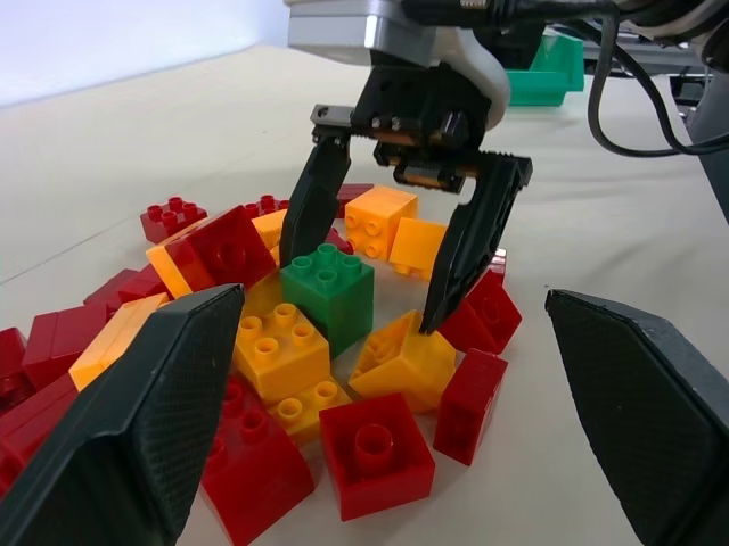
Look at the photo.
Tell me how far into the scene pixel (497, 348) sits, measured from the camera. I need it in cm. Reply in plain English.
Pixel (497, 348) sits 19.6cm from the camera.
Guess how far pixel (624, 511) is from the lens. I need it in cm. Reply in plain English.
From the viewpoint of this photo, pixel (624, 511) is 7.4cm away.
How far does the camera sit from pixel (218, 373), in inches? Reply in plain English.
Pixel (218, 373) sits 3.4in from the camera.
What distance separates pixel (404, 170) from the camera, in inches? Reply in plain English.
The camera is separated from pixel (404, 170) by 8.1in.
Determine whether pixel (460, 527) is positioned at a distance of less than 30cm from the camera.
Yes
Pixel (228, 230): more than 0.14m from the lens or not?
Yes
